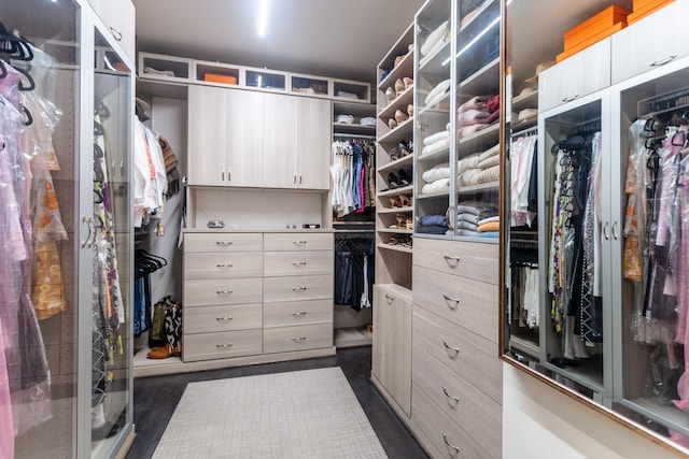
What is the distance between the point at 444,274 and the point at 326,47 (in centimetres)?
228

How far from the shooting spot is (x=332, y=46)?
2705mm

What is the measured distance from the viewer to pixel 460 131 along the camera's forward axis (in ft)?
5.09

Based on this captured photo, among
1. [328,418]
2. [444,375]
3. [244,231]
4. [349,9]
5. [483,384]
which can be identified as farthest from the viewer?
[244,231]

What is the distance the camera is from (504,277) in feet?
3.63

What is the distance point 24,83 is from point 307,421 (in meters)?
2.03

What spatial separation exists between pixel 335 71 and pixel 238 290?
234 cm

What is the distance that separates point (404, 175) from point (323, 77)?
4.68ft

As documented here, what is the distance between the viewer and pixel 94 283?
1383 mm

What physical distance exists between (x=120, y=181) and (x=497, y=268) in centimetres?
188

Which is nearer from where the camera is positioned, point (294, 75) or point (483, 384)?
point (483, 384)

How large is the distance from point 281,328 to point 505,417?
1.98m

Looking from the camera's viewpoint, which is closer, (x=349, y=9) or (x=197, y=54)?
(x=349, y=9)

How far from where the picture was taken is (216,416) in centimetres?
190

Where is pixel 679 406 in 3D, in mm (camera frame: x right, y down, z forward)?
(728, 386, 674)

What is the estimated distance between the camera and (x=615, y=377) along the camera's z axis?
796mm

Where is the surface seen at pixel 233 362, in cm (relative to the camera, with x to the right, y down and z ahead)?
(-93, 112, 260)

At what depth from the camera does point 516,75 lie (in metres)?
1.10

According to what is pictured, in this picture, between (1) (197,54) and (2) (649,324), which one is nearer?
(2) (649,324)

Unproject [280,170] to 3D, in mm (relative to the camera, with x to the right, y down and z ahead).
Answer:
(-598, -553, 2898)

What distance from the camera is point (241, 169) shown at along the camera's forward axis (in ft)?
9.20

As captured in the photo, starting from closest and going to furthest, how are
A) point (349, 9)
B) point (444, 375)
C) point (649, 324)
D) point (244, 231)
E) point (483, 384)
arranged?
point (649, 324) → point (483, 384) → point (444, 375) → point (349, 9) → point (244, 231)

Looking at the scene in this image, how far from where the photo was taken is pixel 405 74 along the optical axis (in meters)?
2.28
